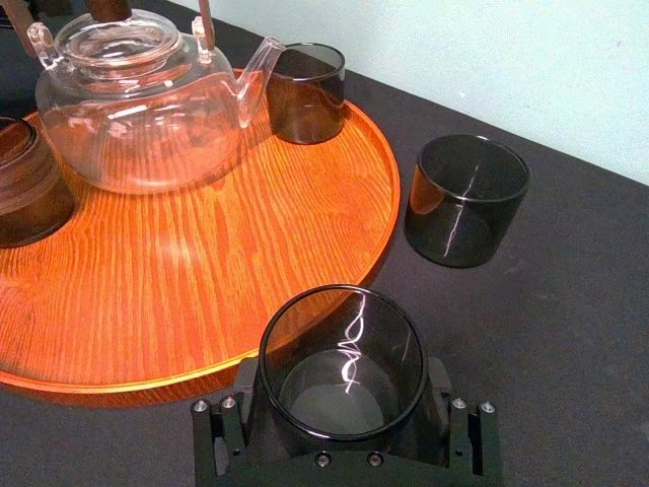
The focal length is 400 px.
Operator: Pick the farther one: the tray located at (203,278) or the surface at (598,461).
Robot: tray located at (203,278)
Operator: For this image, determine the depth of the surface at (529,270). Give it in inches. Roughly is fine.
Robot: 10
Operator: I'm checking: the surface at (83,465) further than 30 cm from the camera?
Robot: nope
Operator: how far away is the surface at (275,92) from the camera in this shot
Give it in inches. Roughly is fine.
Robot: 12
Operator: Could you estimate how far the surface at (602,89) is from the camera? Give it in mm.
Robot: 309
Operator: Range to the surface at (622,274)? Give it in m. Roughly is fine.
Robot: 0.25
